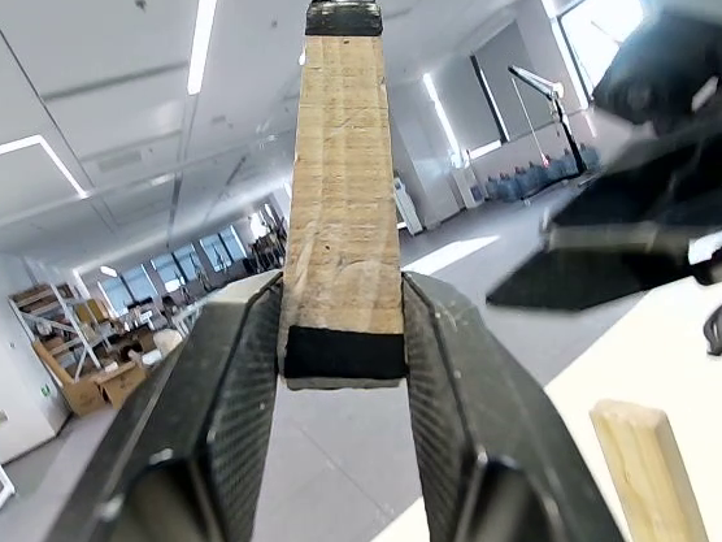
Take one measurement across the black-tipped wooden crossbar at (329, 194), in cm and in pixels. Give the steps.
Real size ~ 2.9 cm
Opposite edges: (291, 196), (393, 191)
Size in the image = sqrt((393 - 291)**2 + (196 - 191)**2) = 102 px
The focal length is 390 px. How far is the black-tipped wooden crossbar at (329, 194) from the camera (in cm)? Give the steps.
Depth = focal length * real size / size in the image = 390 * 2.9 / 102 = 11.1 cm
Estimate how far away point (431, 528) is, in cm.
7.0
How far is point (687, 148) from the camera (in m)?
0.14
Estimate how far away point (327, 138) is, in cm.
12.0
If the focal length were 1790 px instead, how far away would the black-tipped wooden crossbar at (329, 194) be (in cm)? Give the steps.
Depth = focal length * real size / size in the image = 1790 * 2.9 / 102 = 50.9 cm
